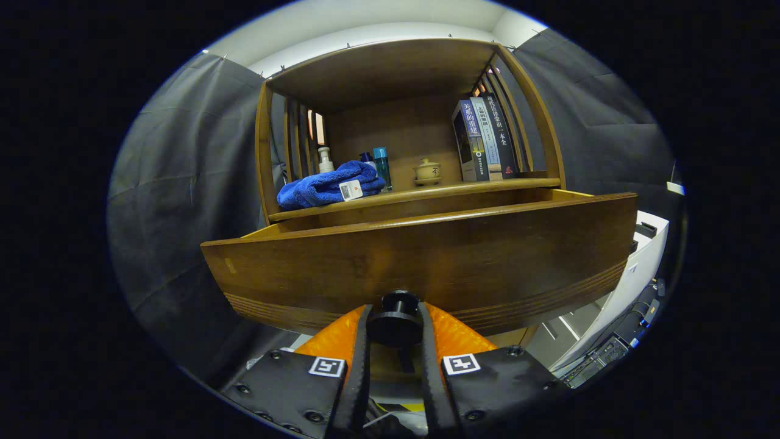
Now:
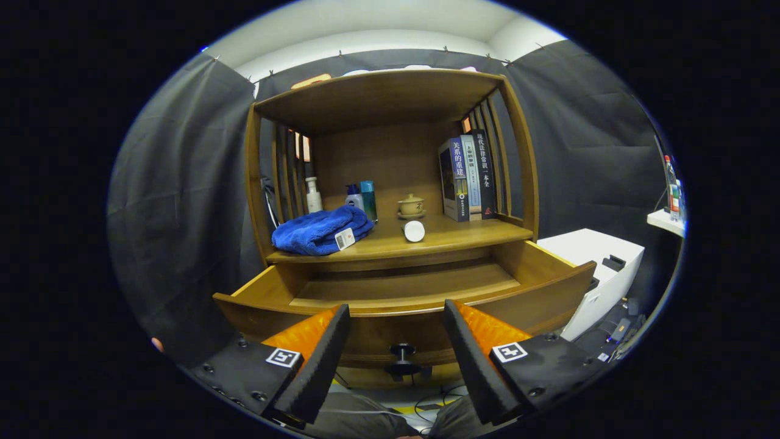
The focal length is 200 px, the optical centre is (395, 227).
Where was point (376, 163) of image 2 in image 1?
[390, 135]
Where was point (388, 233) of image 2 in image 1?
[401, 190]
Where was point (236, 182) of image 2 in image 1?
[253, 171]
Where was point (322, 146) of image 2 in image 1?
[335, 122]
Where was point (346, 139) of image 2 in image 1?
[359, 116]
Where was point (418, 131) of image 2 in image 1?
[429, 105]
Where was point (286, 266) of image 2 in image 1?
[288, 222]
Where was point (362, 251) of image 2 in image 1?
[368, 199]
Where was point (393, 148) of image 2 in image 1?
[406, 121]
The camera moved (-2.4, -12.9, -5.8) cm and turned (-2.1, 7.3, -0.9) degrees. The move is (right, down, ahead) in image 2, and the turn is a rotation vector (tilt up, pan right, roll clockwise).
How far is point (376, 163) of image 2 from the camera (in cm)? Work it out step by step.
In image 1: (390, 135)
Lens distortion: too large to triangulate
Estimated depth ≈ 66.1 cm
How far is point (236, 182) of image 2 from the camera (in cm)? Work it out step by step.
In image 1: (253, 171)
Lens distortion: too large to triangulate
Estimated depth ≈ 83.8 cm
